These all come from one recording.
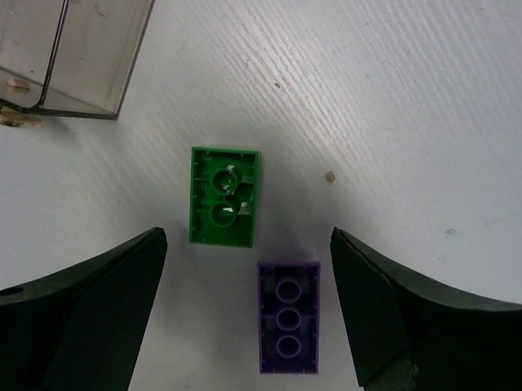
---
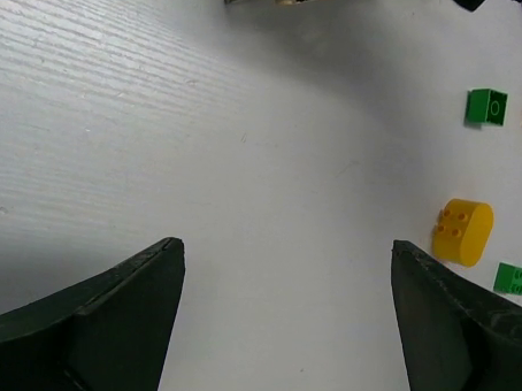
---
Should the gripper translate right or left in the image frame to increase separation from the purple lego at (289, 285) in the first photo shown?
Left
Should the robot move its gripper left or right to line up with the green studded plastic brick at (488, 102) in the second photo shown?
Right
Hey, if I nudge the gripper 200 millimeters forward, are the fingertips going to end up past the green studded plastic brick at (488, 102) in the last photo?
No
